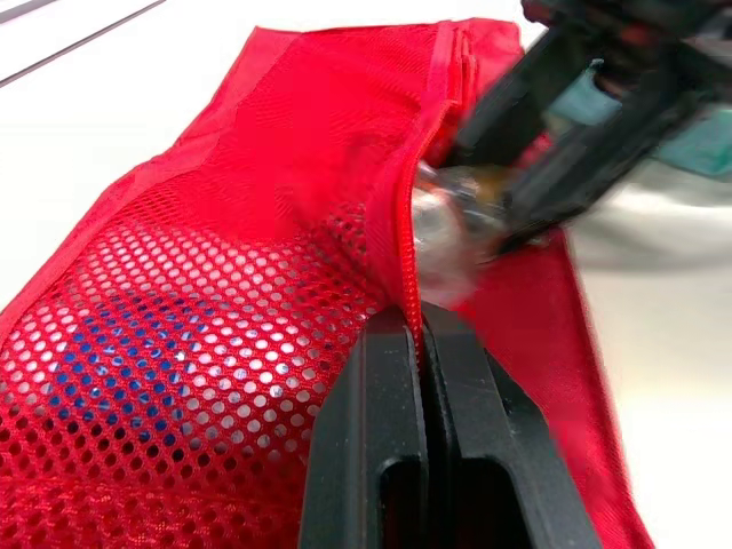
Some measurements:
> Need to know if the point at x=532, y=193 is further from the camera than the point at x=174, y=394.
yes
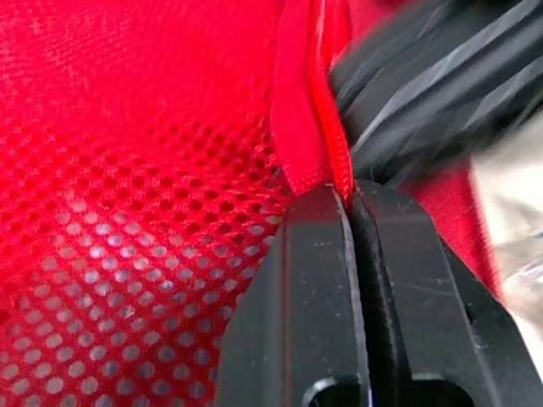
> Need to know if the point at x=166, y=321 is further from the camera than the point at x=37, y=59.
no
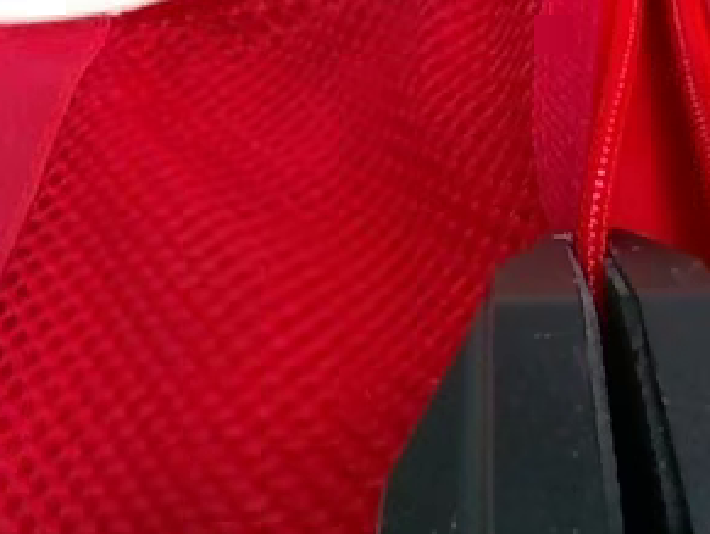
> Need to know if the point at x=684, y=386 is further from the camera than the point at x=479, y=210.
no
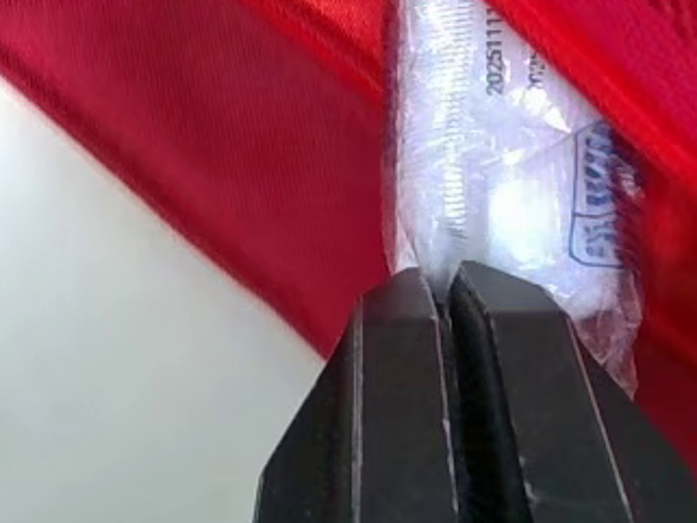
> Need to know if the point at x=656, y=233 is further from the camera than the point at x=74, y=352.
no
